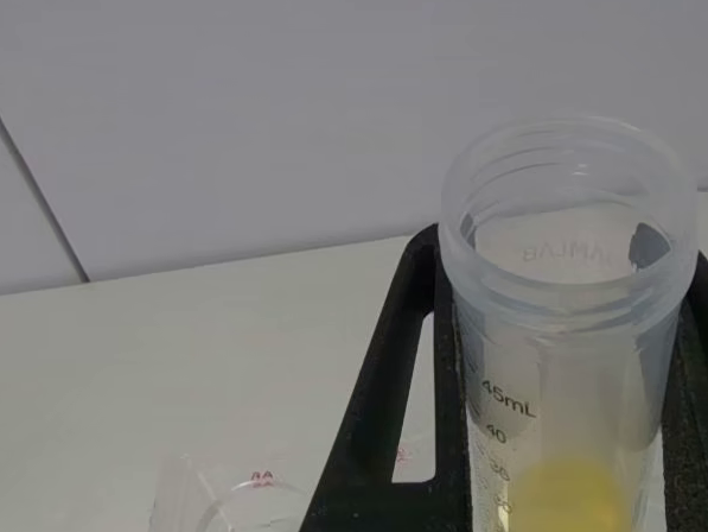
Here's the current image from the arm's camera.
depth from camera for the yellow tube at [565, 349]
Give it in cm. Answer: around 9.4 cm
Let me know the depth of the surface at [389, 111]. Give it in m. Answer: around 0.360 m
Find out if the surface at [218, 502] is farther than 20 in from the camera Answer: no
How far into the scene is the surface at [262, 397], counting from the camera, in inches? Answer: around 13.4 in
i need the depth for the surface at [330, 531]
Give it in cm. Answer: around 7.4 cm
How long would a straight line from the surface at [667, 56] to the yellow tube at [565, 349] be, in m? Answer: around 0.294 m
